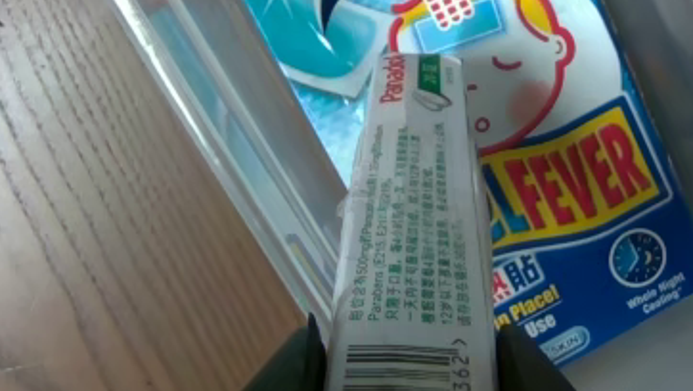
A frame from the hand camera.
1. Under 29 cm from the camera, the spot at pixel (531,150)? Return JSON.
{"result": true}
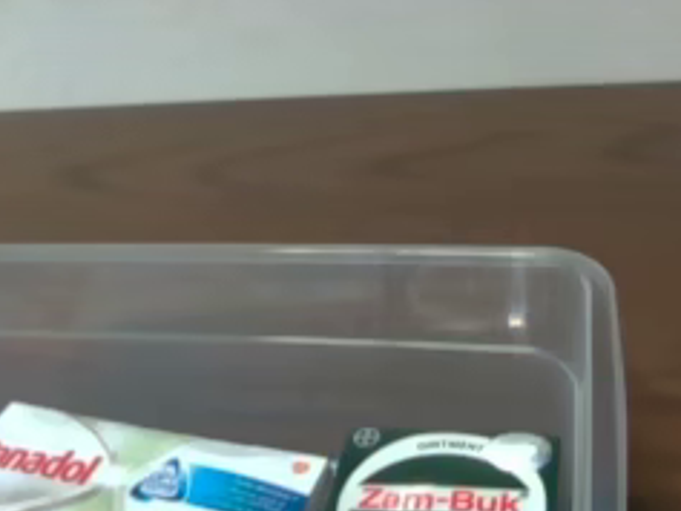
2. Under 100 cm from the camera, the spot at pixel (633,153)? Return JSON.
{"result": true}
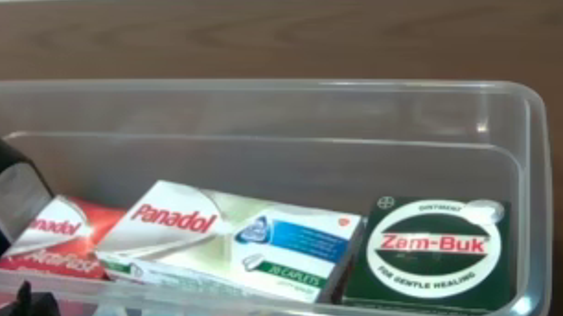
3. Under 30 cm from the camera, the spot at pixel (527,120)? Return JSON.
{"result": true}
